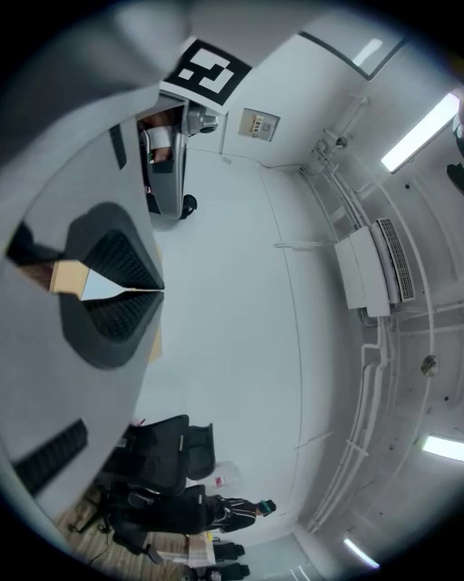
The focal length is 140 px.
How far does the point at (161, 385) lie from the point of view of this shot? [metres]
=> Depth: 1.06 meters.
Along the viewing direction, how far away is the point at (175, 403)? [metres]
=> I'd say 1.05 meters.
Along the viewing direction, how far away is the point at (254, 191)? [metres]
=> Looks like 1.69 meters.
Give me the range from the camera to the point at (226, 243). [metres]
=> About 1.45 meters from the camera.
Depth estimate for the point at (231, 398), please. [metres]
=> I'd say 1.16 meters.
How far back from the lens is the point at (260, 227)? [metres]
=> Maybe 1.57 meters.
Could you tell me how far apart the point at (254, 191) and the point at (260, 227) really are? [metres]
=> About 0.66 meters.
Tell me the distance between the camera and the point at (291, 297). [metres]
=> Roughly 1.47 meters from the viewpoint.
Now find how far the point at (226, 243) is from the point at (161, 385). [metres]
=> Around 1.58 meters, point to point.
